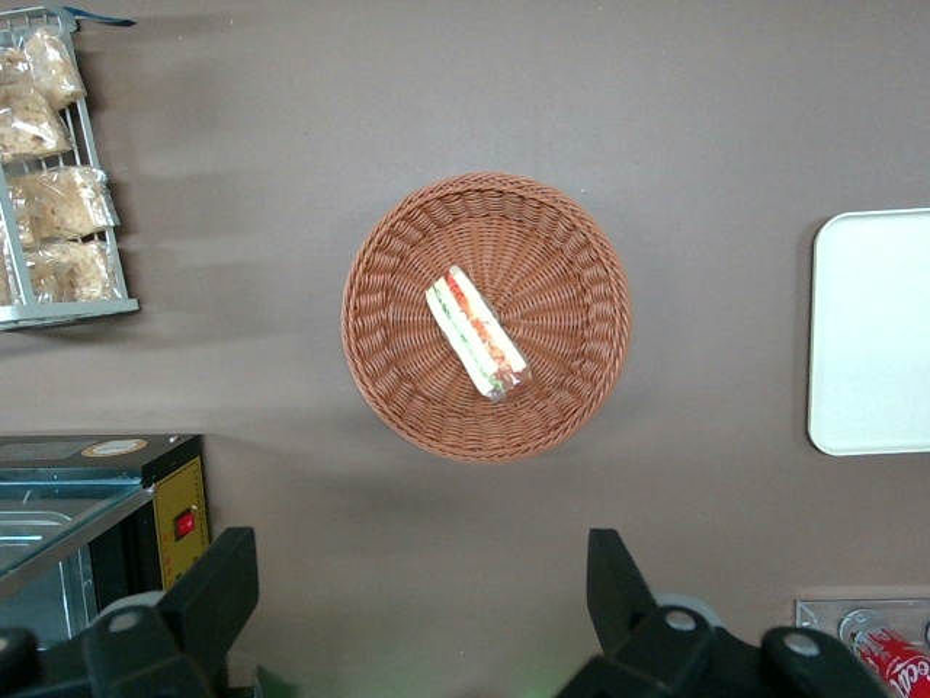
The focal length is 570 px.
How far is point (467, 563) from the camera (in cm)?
66.3
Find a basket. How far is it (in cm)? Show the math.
Pixel: (394, 247)
Edges: (342, 317), (631, 317)
Span in the image = 631 − 342 = 289 px
Actual span ≈ 29.2 cm
Depth = focal length × actual span ÷ span in the image = 570 × 29.2 ÷ 289 = 57.6 cm
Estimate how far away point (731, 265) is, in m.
0.606
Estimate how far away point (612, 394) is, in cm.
63.0
